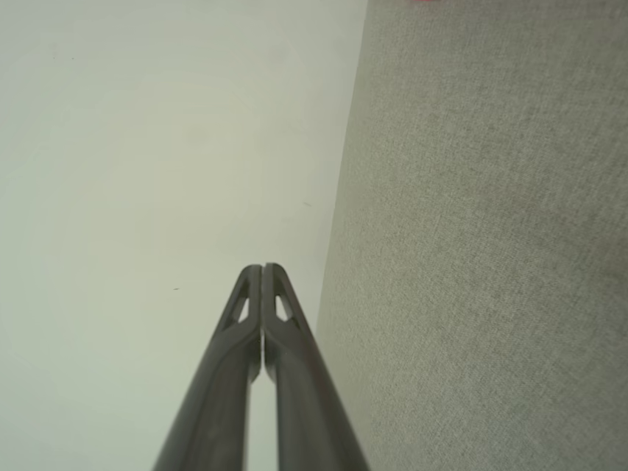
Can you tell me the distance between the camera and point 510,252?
194 mm

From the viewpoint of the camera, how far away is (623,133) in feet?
0.478

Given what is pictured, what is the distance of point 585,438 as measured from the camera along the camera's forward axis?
147 mm

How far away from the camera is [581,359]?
0.499 feet

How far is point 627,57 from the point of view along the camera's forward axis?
146 millimetres

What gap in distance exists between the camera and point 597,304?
149 millimetres

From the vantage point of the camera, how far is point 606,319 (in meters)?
0.145

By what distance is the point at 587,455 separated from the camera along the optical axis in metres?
0.145

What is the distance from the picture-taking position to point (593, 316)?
0.150 m
